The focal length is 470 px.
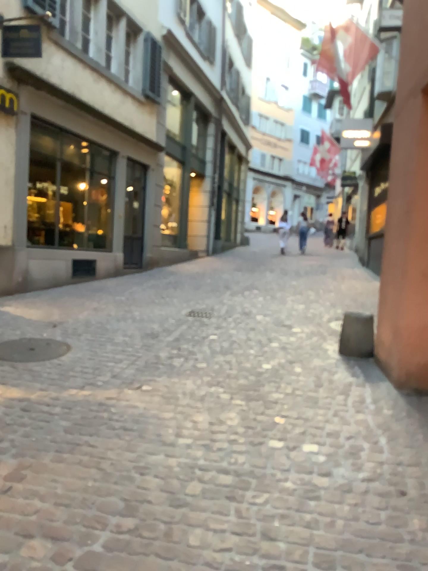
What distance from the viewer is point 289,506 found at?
2.06 metres

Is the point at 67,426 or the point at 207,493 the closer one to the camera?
the point at 207,493

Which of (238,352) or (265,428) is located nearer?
(265,428)

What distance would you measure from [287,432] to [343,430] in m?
0.34

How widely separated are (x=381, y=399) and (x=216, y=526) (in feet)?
5.97

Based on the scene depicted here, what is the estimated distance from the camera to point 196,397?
130 inches

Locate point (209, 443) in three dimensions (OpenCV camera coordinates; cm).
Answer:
(-2, 93, 262)

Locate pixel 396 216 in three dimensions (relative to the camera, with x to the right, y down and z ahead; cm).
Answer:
(153, -52, 388)

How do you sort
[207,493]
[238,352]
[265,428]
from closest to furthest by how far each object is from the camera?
1. [207,493]
2. [265,428]
3. [238,352]

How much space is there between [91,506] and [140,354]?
2240 mm

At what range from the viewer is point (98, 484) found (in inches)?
87.2

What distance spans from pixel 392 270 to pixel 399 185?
2.31ft

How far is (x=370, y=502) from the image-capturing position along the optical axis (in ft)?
6.91

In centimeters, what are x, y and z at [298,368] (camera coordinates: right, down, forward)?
(72, 75, 393)

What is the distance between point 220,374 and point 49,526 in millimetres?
2012

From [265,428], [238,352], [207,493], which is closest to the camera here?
[207,493]

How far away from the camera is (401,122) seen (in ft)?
12.5

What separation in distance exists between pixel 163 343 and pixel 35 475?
238 cm

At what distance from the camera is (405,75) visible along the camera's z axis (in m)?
3.78

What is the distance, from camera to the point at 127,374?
374 centimetres

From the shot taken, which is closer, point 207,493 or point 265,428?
point 207,493

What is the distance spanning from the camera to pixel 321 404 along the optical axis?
3193mm

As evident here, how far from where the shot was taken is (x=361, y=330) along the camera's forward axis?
4.33 meters
